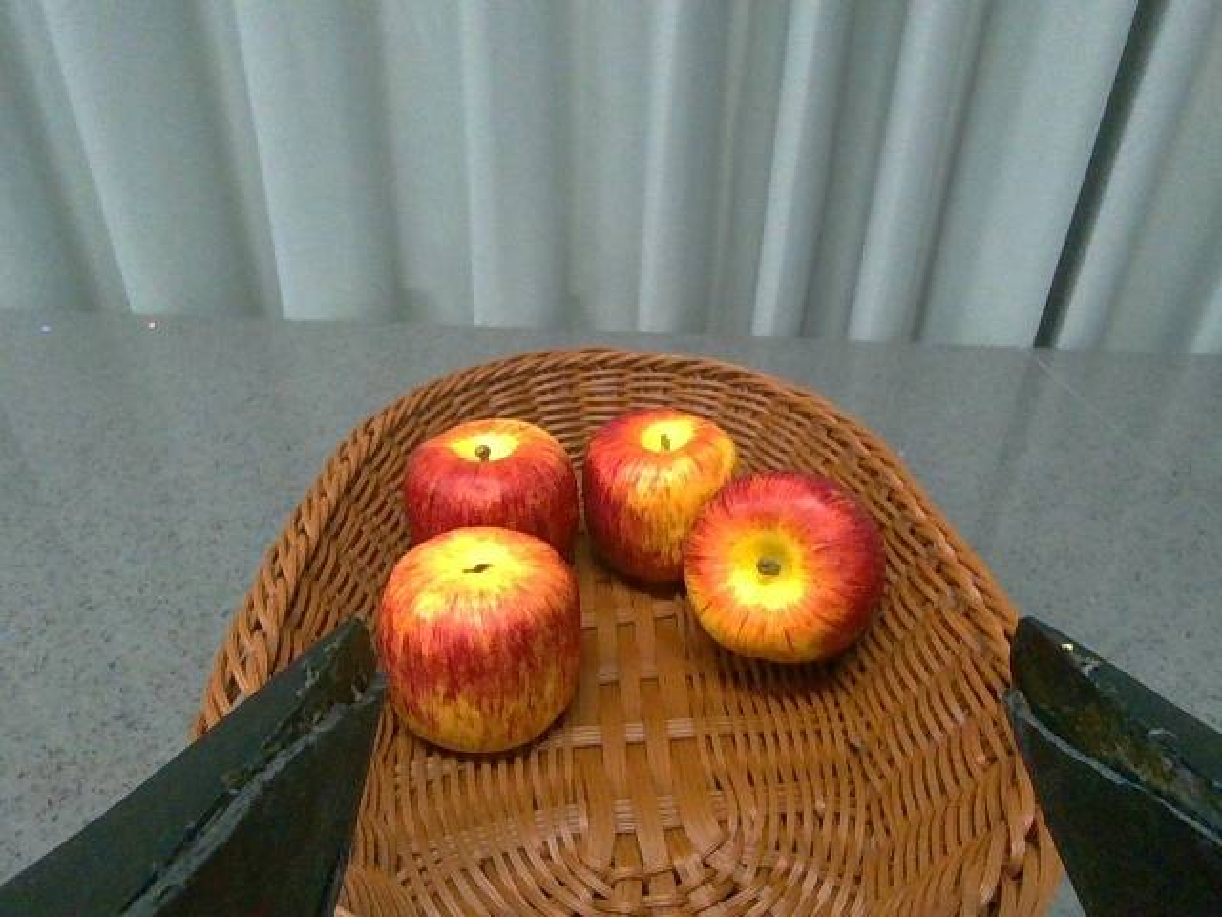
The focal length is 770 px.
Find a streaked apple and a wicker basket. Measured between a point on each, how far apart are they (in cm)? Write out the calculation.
Streaked apple: at (783, 553), depth: about 26.0 cm
Wicker basket: at (707, 782), depth: about 25.1 cm
Difference in the image plane: about 8.0 cm
Depth difference = 26.0 - 25.1 = 0.9 cm
Straight-line distance = sqrt(difference in the image plane^2 + depth difference^2) = sqrt(8.0^2 + 0.9^2) = 8.1 cm
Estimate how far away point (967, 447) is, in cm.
48.7
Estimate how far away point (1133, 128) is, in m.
0.565
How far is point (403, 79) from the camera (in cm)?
59.8
